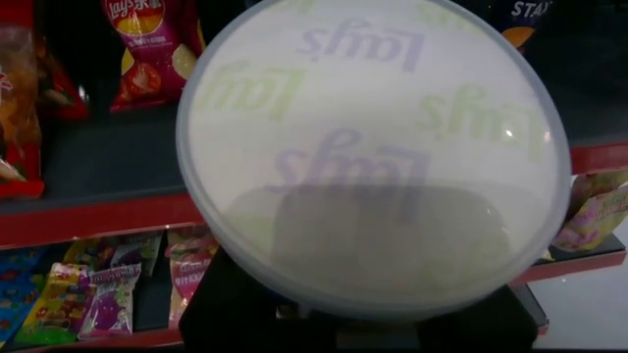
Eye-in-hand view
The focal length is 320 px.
1. Could you estimate how far the surface at x=91, y=199 is from the camera?
(1) 0.354 m (2) 0.197 m (3) 0.636 m (4) 1.142 m
(1) 0.354 m
2. Could you estimate how far the surface at x=145, y=56 is from the camera?
(1) 0.760 m (2) 0.239 m (3) 0.426 m
(3) 0.426 m
3. Could you estimate how far the surface at x=52, y=228 is from the camera?
(1) 0.981 m (2) 0.589 m (3) 0.354 m (4) 1.634 m
(3) 0.354 m
4. Could you estimate how far the surface at x=174, y=84 is from the camera?
(1) 0.448 m (2) 0.266 m (3) 0.094 m (4) 0.158 m
(1) 0.448 m
